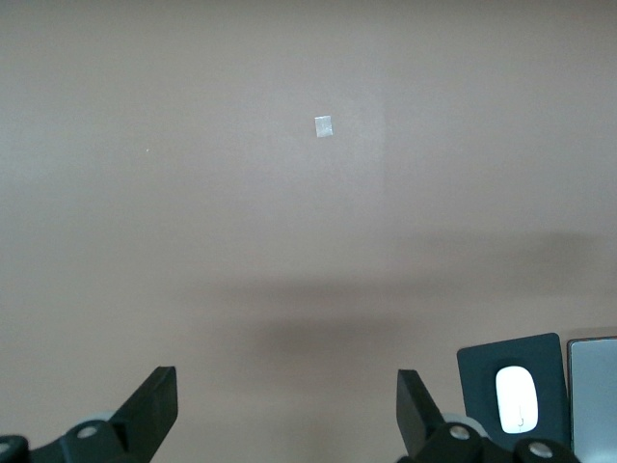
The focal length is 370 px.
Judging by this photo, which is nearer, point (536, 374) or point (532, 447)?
point (532, 447)

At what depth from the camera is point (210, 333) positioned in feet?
2.018

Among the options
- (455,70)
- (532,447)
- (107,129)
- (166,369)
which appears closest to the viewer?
(532,447)

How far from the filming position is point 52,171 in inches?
23.44

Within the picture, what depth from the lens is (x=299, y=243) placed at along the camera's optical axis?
1.939 feet

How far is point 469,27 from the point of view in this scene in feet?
1.769

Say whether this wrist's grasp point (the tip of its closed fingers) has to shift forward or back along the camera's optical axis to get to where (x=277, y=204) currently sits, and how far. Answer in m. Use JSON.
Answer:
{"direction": "forward", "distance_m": 0.421}

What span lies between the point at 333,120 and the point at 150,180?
0.301 m

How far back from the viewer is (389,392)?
2.009ft

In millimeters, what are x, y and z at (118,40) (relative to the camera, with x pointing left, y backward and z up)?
(295, -566, 299)

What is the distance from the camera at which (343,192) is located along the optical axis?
578mm

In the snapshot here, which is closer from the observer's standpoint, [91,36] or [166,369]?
[166,369]

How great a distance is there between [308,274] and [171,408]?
0.453 metres

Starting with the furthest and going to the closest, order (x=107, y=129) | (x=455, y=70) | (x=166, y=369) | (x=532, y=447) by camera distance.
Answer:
(x=107, y=129), (x=455, y=70), (x=166, y=369), (x=532, y=447)

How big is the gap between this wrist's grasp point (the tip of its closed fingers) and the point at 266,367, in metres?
0.483

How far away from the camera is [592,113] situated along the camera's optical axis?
0.546 metres

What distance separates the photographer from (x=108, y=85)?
57.5cm

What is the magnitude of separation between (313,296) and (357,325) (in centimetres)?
8.4

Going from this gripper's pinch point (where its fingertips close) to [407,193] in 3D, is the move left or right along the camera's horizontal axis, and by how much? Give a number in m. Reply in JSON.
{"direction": "right", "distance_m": 0.157}

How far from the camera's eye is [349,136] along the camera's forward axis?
0.567 metres

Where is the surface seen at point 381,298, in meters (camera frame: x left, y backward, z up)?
(-0.111, -0.595, -0.100)

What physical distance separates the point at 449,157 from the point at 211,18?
414 mm

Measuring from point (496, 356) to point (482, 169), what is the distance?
29.8 cm

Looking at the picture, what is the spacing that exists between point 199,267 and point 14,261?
0.312 m

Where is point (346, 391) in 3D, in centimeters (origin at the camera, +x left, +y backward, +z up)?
(-5.8, -61.6, -25.7)

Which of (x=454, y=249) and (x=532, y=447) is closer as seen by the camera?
(x=532, y=447)

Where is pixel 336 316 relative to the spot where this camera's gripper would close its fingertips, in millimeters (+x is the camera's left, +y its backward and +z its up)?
(-51, -438, -68)
